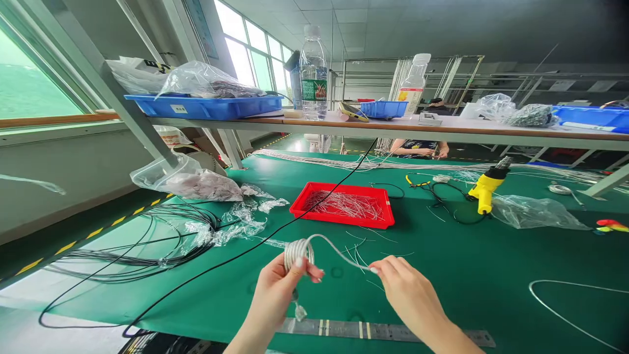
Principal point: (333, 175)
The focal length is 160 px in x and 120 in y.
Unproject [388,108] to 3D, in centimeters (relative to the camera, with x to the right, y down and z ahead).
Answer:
(15.0, -24.2, 43.3)

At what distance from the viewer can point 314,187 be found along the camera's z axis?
75.6 cm

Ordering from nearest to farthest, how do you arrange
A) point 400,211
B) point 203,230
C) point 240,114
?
point 240,114
point 203,230
point 400,211

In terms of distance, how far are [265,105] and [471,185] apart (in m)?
1.15

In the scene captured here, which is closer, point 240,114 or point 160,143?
point 240,114

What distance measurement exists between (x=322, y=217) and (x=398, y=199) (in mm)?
406

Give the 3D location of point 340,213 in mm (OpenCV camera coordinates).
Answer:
(29, 200, 634)

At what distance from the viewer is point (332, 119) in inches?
17.43

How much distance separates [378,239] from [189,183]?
746 mm

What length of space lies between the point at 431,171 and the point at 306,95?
39.18 inches

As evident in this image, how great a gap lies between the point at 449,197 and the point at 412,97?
63.7 cm

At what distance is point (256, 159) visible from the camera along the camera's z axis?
111.7 cm

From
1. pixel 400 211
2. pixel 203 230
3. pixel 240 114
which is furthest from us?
pixel 400 211

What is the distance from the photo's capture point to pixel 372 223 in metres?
0.58

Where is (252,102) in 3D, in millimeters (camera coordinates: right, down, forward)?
(-232, -277, 455)

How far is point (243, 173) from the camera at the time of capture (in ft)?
3.18

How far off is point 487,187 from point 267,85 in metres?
5.88

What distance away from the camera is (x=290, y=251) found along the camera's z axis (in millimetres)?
249

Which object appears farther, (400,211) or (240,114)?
(400,211)

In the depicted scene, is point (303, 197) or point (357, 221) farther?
point (303, 197)

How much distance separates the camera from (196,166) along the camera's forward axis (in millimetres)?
612

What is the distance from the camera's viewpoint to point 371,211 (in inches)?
25.80

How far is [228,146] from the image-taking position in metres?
0.86
